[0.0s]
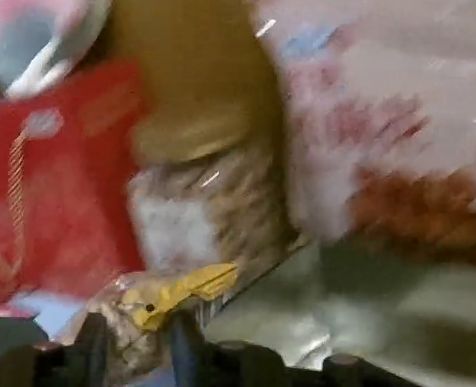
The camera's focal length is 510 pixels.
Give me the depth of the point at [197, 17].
0.405 m.
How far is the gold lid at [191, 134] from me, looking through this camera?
0.331 m.
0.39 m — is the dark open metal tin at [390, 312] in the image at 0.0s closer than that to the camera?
Yes.
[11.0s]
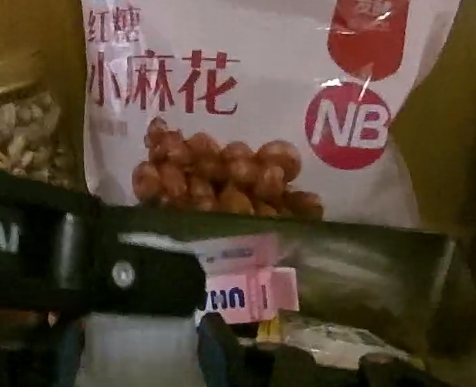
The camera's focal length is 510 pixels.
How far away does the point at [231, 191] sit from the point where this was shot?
0.255 m.
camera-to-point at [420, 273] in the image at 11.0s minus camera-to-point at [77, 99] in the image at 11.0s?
-0.113 m.
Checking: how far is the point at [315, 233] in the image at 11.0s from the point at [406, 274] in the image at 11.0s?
0.047 m.
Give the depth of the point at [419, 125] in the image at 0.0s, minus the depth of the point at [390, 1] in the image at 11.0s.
0.048 m.
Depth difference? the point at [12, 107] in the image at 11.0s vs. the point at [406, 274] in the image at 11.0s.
0.043 m.
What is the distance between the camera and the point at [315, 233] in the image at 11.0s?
0.232 m.
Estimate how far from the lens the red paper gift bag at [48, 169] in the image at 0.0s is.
0.372 m.
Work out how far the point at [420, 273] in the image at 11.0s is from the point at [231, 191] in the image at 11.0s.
0.102 m.
